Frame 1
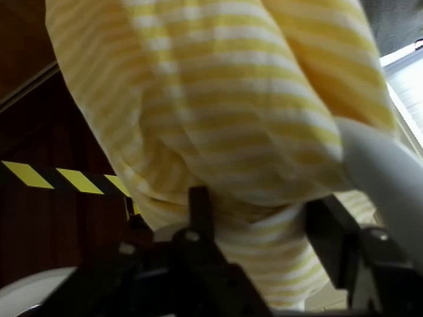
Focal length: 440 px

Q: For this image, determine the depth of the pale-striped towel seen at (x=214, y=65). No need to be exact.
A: About 13 centimeters.
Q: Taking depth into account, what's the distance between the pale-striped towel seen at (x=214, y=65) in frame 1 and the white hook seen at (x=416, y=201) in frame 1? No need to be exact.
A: About 7 centimeters.
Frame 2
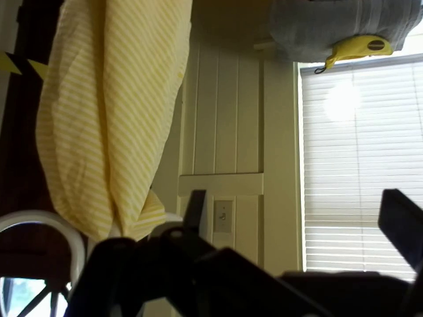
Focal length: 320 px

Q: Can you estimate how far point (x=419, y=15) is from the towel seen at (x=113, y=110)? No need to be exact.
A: About 89 centimeters.
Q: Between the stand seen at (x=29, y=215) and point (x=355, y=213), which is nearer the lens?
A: The stand seen at (x=29, y=215).
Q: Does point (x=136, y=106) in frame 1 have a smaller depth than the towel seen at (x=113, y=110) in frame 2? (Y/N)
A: Y.
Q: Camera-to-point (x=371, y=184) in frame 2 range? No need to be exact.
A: About 101 centimeters.
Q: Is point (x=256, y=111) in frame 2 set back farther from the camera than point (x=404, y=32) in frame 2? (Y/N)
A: Y.
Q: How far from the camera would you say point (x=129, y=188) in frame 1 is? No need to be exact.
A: About 18 centimeters.
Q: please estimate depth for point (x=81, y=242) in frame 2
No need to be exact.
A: About 44 centimeters.
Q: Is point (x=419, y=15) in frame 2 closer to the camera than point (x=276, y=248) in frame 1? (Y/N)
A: N.
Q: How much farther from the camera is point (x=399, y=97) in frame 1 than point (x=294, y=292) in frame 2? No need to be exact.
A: 95 centimeters.
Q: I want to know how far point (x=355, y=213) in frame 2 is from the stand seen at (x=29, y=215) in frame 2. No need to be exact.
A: About 91 centimeters.
